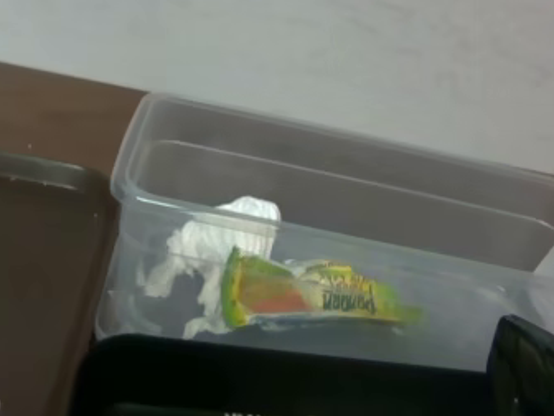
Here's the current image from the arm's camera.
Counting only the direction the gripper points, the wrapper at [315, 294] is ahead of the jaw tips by 15.4 centimeters.
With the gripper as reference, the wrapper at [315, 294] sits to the right.
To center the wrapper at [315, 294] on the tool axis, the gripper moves 5.1 centimeters right and 10.2 centimeters down.
